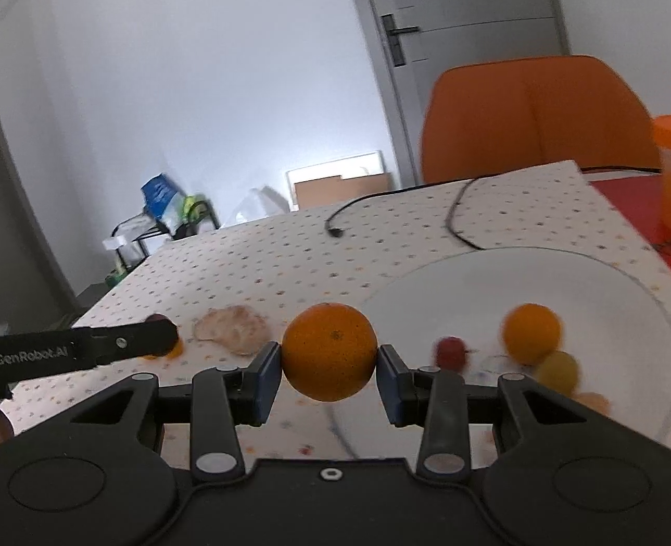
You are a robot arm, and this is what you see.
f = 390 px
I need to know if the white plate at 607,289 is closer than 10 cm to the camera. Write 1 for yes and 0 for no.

0

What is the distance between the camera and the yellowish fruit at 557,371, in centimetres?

18.3 cm.

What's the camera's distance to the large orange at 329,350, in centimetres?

12.4 cm.

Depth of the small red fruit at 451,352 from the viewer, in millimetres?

230 mm.

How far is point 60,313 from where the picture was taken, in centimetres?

235.2 cm.

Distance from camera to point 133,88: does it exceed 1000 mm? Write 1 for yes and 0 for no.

1

